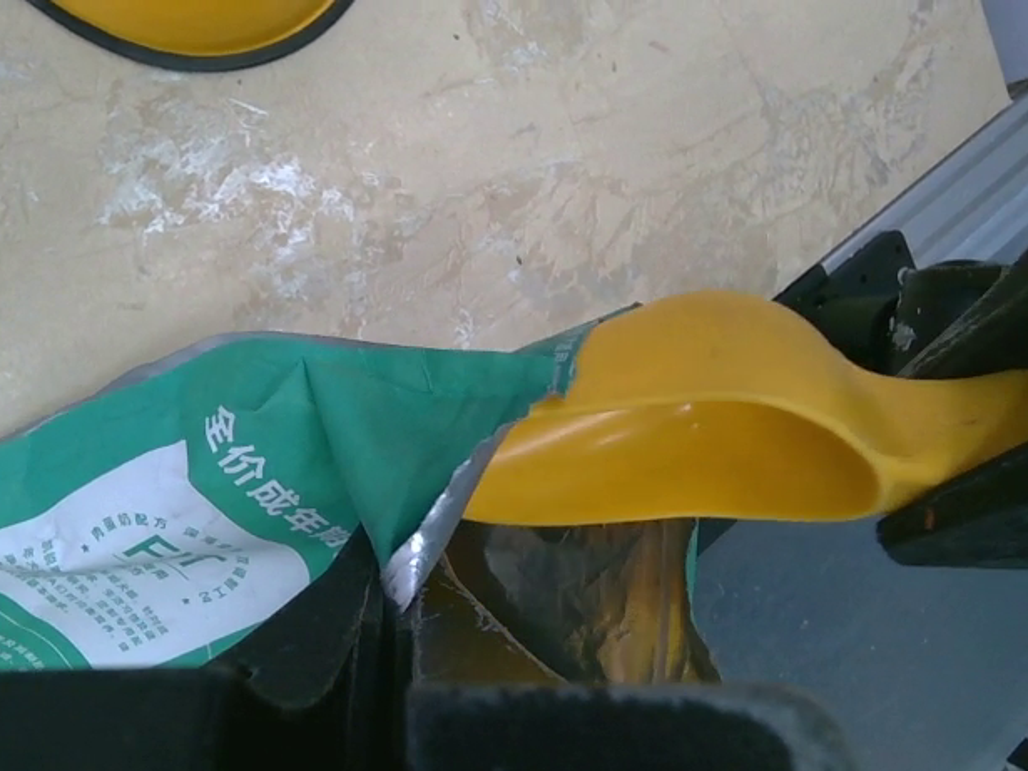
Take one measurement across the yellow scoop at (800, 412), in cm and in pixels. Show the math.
Real size ≈ 4.3 cm
Edges: (799, 318), (803, 519)
Size in the image = √((803 - 799)² + (519 - 318)²) = 201 px
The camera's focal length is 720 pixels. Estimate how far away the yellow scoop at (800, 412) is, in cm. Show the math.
Distance = focal length · real size / size in the image = 720 · 4.3 / 201 = 15.4 cm
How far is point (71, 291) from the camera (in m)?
0.354
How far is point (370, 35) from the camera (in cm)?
38.9
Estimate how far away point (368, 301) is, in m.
0.407
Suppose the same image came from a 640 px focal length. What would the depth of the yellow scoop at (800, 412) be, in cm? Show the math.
Distance = focal length · real size / size in the image = 640 · 4.3 / 201 = 13.7 cm
